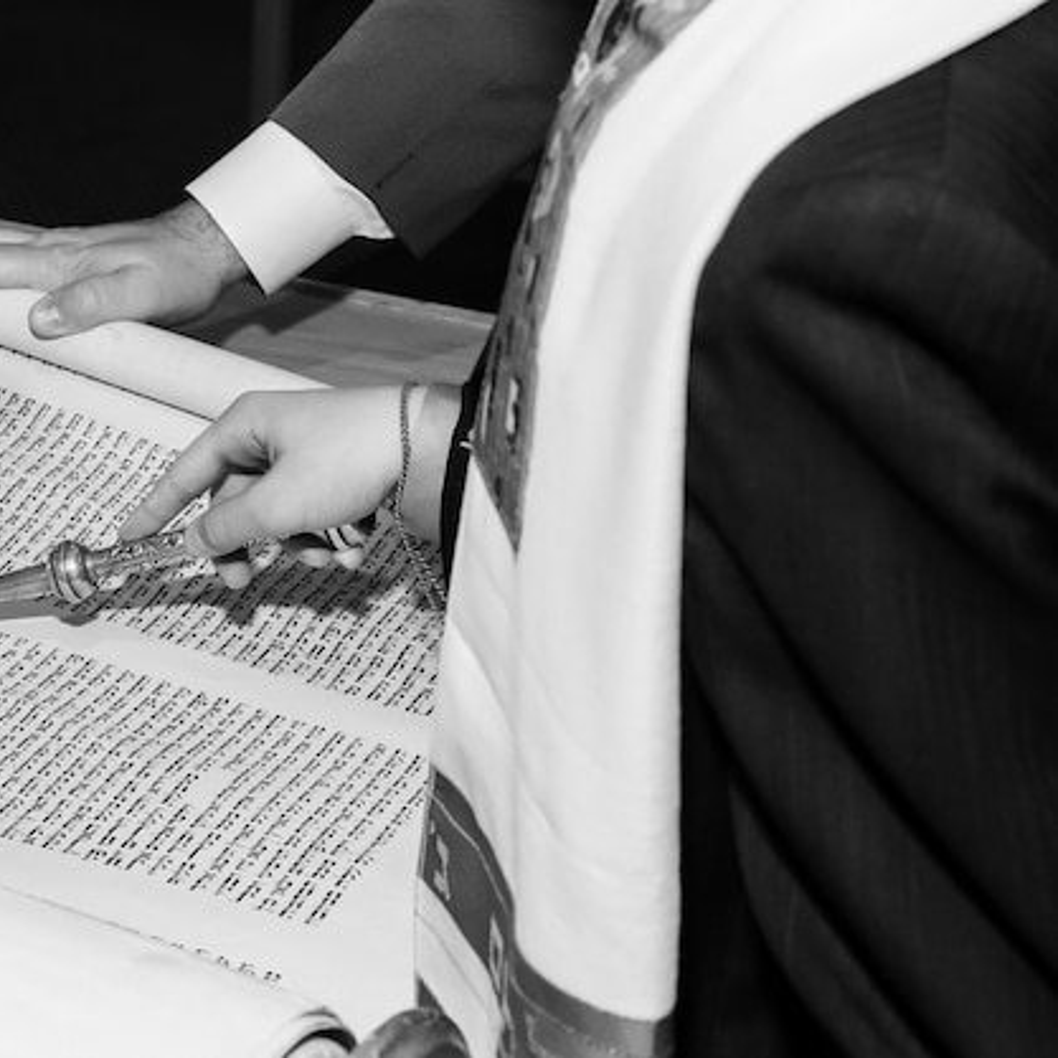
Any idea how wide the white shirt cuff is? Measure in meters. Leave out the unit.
0.08

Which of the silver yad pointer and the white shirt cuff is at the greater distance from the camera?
white shirt cuff

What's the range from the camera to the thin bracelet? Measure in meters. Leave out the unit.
1.54

